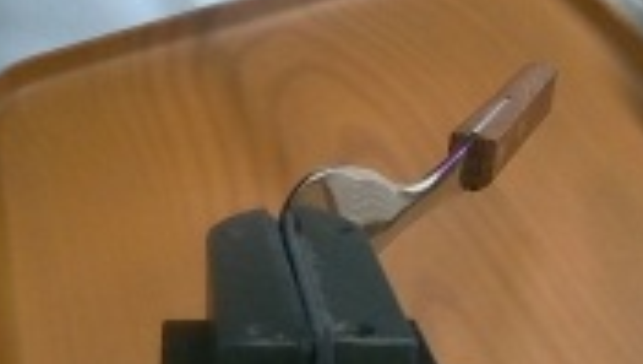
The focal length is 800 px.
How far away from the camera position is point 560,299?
0.262 metres

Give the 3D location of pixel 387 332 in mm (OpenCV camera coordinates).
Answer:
(7, 16, 83)

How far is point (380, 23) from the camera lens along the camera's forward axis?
0.366 m

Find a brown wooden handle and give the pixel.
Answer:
(505, 123)

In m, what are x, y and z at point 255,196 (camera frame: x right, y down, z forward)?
(-0.025, 0.006, 0.299)

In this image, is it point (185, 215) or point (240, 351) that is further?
point (185, 215)

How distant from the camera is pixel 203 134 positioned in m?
0.324

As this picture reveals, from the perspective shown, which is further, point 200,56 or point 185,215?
point 200,56

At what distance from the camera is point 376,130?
31.9 centimetres

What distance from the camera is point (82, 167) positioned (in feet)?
1.032

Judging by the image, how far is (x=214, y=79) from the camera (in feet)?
1.139

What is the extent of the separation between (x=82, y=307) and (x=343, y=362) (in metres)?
0.206

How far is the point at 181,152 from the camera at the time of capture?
317 mm

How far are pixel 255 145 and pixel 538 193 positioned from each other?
106 mm

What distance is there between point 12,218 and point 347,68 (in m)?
0.152

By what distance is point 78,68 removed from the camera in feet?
1.165

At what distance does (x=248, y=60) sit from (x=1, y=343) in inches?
6.44
